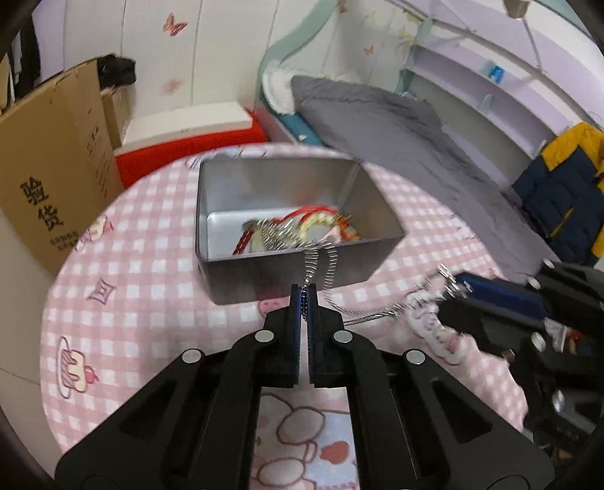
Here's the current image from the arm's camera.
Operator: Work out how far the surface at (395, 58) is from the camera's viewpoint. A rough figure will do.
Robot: Approx. 129 cm.
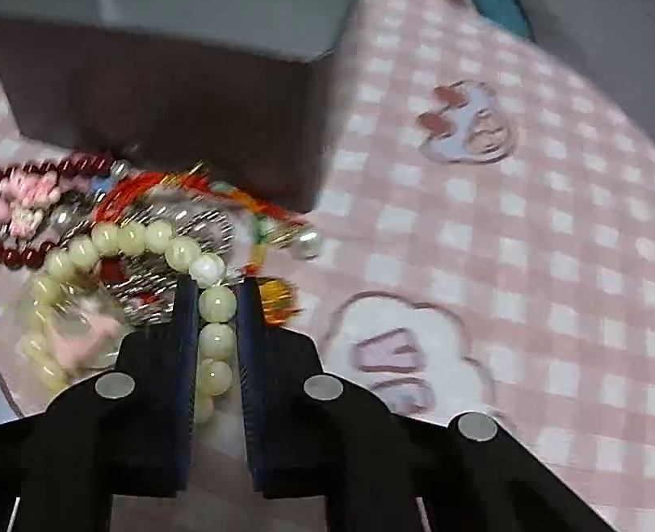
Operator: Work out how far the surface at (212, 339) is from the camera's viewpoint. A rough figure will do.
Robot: Approx. 12 cm.
